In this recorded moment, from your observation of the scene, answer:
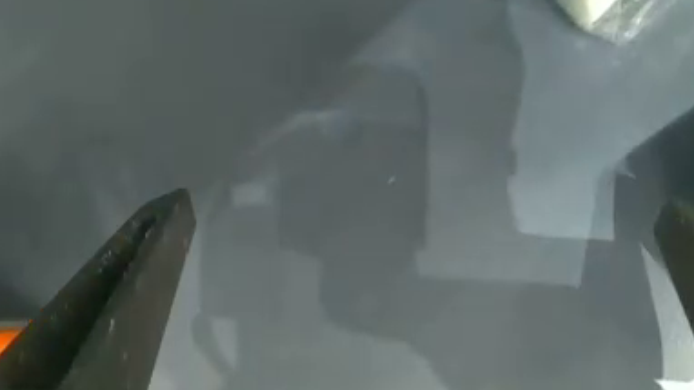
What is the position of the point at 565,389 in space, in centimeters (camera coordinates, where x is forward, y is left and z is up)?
(15.2, -5.8, -5.1)

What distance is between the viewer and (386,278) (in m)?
0.17

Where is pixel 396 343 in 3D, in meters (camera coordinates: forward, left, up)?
(0.168, -0.015, -0.043)

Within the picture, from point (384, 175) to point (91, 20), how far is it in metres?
0.12

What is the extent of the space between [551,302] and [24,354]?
4.84 inches

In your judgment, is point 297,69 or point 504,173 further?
point 297,69

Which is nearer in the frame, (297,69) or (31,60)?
(297,69)

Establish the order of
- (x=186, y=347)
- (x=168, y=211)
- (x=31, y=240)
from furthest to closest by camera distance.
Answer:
1. (x=31, y=240)
2. (x=186, y=347)
3. (x=168, y=211)

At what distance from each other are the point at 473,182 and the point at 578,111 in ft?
0.11

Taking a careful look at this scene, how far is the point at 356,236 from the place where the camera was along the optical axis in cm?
17.6

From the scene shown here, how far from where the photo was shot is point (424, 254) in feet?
0.55

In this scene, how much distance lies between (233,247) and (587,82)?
0.11 meters

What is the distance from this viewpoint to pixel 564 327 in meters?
0.15

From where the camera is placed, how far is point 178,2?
205 millimetres

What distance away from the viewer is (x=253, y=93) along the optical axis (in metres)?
0.19

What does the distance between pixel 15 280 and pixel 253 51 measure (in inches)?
4.69

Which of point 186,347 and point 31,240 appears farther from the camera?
point 31,240

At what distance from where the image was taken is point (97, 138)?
0.690 feet

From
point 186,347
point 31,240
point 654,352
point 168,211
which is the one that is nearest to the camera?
point 168,211

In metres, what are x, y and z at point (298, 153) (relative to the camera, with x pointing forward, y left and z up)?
(0.185, 0.014, 0.012)

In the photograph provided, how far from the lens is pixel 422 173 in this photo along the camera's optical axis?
172 mm

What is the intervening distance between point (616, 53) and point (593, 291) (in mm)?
63

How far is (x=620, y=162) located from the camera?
15.4 centimetres
